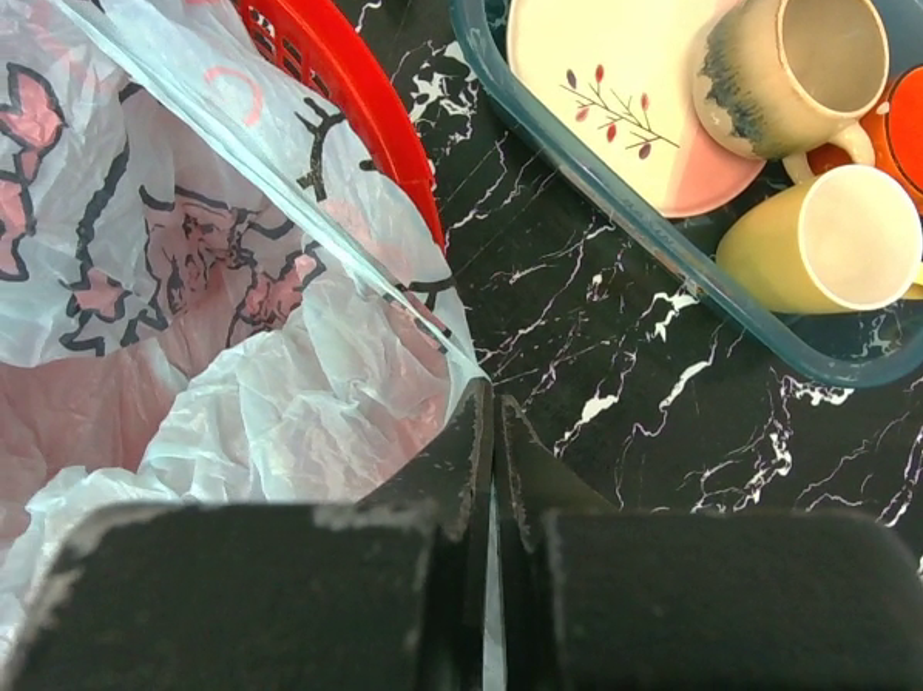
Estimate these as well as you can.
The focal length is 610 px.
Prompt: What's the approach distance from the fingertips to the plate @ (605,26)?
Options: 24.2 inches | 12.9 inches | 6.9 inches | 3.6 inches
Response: 12.9 inches

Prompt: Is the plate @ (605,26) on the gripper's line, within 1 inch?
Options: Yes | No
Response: No

